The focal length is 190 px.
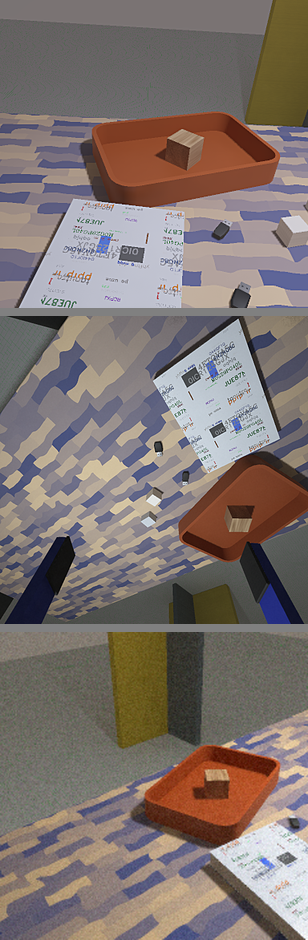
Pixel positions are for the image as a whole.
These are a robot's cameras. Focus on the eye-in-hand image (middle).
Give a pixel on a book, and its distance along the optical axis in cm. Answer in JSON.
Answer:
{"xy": [219, 399], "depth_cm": 33.7}

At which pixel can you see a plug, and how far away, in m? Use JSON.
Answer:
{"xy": [158, 448], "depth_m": 0.417}

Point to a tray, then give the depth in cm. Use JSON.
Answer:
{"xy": [251, 493], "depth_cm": 47.2}

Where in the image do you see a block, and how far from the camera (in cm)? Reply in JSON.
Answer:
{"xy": [153, 497], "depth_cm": 46.2}

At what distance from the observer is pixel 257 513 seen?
0.505 meters

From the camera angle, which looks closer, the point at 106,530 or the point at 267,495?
the point at 267,495

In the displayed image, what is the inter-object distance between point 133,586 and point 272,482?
64.1 cm

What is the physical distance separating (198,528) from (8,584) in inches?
32.94

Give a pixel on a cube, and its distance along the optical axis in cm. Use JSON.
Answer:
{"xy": [238, 518], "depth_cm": 45.5}

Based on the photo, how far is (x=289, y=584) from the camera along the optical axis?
1.714 m

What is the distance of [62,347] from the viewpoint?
33.3cm

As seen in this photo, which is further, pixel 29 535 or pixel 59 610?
pixel 59 610

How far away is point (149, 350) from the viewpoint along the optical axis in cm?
32.8

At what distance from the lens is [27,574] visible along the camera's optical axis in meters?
0.731

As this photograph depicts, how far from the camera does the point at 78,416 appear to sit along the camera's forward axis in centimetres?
39.6

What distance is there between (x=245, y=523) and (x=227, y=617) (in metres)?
1.615

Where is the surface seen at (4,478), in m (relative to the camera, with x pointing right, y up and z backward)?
(-0.399, -0.023, -0.492)

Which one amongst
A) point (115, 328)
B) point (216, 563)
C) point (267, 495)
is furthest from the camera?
point (216, 563)

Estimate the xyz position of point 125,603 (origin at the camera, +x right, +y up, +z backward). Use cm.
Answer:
(-32.3, -149.9, -207.2)

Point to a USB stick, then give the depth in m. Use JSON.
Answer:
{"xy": [185, 478], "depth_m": 0.452}

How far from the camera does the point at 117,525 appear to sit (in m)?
0.562

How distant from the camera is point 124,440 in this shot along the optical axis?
41.9cm

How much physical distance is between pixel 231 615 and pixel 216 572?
12.97 inches
